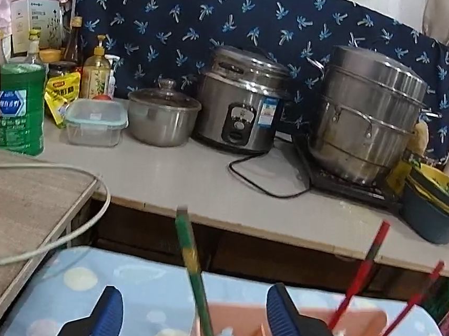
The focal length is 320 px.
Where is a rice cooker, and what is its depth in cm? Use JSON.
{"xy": [243, 93], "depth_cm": 74.6}
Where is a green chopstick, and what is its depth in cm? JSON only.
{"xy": [181, 221], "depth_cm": 20.5}
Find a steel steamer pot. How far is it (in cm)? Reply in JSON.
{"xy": [371, 98], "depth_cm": 62.6}
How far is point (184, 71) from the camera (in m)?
1.020
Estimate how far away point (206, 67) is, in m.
0.789
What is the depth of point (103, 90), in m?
0.883
